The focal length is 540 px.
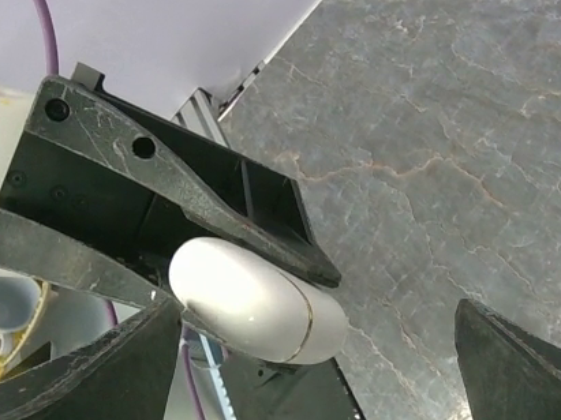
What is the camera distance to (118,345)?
10.9cm

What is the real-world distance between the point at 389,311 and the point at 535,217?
0.13 m

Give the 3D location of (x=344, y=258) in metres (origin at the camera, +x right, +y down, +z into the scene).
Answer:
(0.057, 0.043, 0.467)

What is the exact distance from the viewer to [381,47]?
1.728 ft

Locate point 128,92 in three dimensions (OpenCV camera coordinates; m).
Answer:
(-0.191, -0.149, 0.701)

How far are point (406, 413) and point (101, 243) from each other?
0.882 feet

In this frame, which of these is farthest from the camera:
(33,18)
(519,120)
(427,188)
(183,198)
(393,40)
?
(33,18)

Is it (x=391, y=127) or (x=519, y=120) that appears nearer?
(x=519, y=120)

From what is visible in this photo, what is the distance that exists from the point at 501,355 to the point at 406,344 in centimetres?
30.8

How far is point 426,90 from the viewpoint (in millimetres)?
470

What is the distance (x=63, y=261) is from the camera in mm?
196

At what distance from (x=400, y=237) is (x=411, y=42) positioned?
7.61 inches

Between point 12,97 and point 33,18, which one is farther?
point 33,18

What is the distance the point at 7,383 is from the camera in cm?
9.3

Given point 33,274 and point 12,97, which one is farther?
point 12,97

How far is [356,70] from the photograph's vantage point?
0.54m

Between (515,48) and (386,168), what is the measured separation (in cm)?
14.2

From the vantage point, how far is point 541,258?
1.155ft

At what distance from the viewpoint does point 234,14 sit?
67.4 centimetres

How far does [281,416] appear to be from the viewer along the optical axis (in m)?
0.45

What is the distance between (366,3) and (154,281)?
46.6 cm

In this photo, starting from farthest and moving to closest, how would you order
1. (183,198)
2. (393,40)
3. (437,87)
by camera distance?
(393,40) → (437,87) → (183,198)

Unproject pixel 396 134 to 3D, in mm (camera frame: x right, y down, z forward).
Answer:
(104, -68, 476)
